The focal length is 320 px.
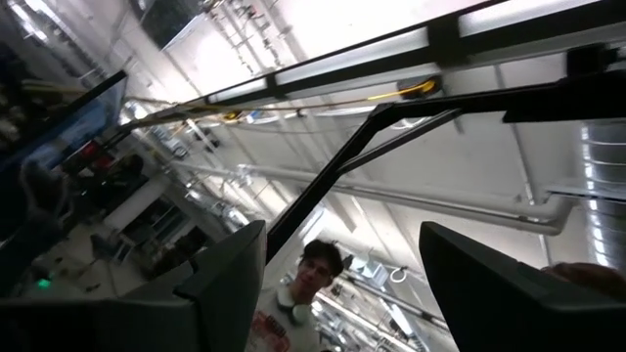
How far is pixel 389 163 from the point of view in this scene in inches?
128.60

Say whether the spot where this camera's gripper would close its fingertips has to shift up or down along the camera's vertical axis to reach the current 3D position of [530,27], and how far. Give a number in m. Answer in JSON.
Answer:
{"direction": "up", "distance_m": 0.452}

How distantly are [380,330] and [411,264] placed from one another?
1708mm

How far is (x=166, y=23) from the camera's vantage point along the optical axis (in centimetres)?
313.7

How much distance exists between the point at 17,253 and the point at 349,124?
2.907 meters

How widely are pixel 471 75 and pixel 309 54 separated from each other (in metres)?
1.282

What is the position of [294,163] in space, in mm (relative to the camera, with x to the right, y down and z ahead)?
(-284, -206, 4305)

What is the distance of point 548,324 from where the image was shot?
0.182 feet

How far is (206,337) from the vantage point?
0.205 ft

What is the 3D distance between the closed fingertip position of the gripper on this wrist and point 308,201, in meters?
0.595

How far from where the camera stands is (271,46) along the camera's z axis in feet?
9.213

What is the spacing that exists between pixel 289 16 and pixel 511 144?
194.9 centimetres

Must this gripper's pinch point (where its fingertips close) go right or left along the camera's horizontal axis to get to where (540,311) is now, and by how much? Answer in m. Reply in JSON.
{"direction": "right", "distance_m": 0.031}

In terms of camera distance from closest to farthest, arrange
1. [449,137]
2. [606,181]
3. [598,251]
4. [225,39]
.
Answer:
[606,181], [598,251], [449,137], [225,39]

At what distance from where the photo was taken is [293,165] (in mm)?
4366

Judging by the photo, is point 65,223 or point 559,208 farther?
point 559,208

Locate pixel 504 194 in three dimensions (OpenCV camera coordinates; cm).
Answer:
(154.6, 12.4, 258.4)

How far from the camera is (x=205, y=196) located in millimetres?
5473

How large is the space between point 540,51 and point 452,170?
76.76 inches

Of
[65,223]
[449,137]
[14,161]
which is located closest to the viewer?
[65,223]

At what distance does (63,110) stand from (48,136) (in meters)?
0.066

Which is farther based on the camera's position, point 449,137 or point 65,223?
point 449,137

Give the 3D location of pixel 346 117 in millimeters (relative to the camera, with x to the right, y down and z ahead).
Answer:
(300, -594, 3083)

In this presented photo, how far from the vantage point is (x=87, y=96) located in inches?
28.42

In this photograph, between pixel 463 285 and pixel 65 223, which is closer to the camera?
pixel 463 285

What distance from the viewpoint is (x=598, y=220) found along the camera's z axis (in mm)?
1742

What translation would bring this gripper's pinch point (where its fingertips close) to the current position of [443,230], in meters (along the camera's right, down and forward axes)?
(0.028, -0.004, -0.015)
